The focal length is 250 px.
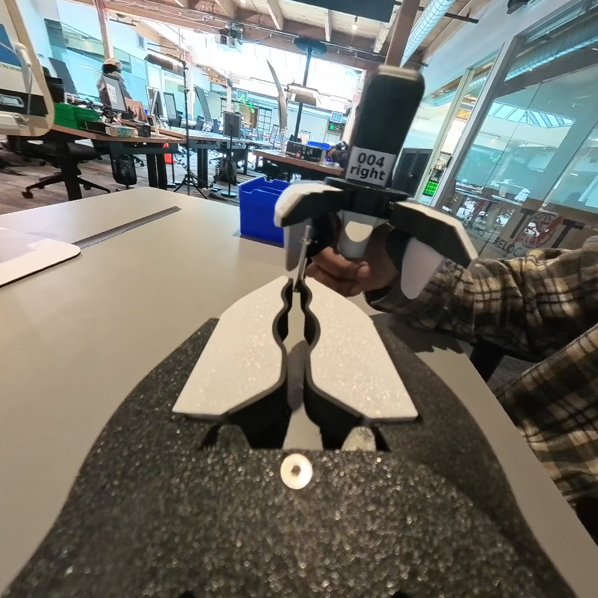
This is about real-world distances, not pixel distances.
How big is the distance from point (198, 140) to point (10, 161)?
2420 mm

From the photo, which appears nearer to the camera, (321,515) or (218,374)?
(321,515)

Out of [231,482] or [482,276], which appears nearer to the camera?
[231,482]

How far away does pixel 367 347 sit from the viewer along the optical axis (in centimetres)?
8.4

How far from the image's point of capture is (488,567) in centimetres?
3.9

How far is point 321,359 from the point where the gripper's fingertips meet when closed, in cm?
7.1

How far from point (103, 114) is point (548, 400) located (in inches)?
140.37

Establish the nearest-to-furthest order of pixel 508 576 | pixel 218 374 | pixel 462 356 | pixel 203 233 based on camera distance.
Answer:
pixel 508 576 → pixel 218 374 → pixel 462 356 → pixel 203 233

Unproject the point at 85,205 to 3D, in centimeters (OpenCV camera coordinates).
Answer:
(-45.2, -19.8, 53.2)

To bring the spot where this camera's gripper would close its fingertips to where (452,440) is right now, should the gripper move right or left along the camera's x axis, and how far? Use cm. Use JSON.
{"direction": "right", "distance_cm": 3.7}

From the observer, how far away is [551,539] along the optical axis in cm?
17.6

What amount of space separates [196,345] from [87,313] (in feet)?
0.890

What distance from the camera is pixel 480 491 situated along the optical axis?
51 mm

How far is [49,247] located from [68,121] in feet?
7.215

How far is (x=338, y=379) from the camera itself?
73 mm

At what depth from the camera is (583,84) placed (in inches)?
79.75

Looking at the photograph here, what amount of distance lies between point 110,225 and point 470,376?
632 millimetres

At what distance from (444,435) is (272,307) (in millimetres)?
69

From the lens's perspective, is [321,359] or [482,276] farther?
[482,276]

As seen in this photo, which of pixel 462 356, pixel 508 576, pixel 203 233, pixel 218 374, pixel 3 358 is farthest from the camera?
pixel 203 233

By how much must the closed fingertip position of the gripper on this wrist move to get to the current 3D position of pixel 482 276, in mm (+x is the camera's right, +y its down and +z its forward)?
(253, -22, 201)

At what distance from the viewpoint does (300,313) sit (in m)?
0.350

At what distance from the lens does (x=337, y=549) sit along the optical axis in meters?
0.040

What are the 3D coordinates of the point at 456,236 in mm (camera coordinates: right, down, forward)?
(84, -33, 133)

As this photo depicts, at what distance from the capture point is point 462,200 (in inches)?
133.25

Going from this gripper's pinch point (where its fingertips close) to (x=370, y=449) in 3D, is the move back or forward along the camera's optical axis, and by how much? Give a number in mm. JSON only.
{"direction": "back", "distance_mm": 87}

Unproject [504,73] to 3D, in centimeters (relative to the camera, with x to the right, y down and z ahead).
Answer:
(244.1, -268.1, 297.6)
